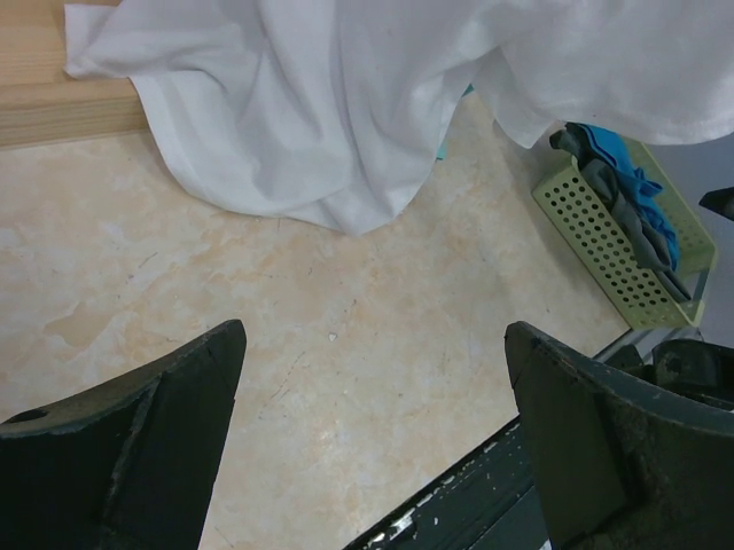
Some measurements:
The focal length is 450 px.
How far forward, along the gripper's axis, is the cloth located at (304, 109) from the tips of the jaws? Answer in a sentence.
The remaining forward travel before the fingers are even with the cloth located at (304, 109) is 26.1 centimeters.
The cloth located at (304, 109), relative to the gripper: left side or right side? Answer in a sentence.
To center on the cloth located at (304, 109), the arm must translate left.
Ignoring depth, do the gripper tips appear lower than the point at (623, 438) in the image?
No.
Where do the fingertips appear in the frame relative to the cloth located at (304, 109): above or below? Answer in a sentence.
The fingertips appear below the cloth located at (304, 109) in the frame.
